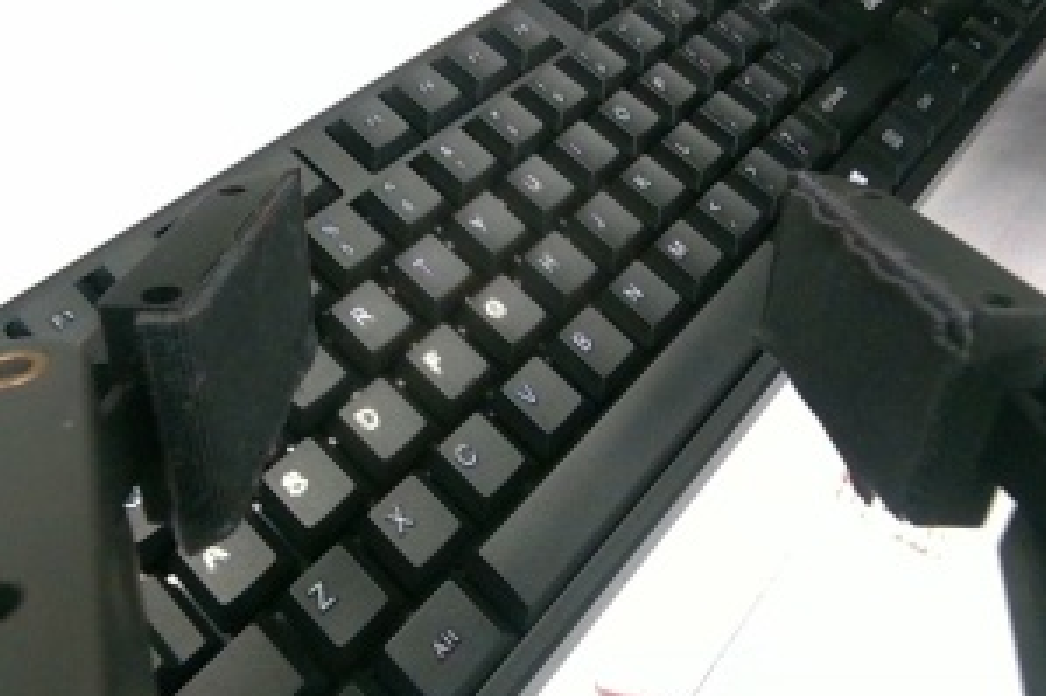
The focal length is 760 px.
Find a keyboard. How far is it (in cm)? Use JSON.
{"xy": [547, 173], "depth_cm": 19.2}
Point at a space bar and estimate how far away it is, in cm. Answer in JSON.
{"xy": [536, 547], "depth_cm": 14.7}
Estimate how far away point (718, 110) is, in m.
0.215
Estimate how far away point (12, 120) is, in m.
0.203
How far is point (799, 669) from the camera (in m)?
0.159
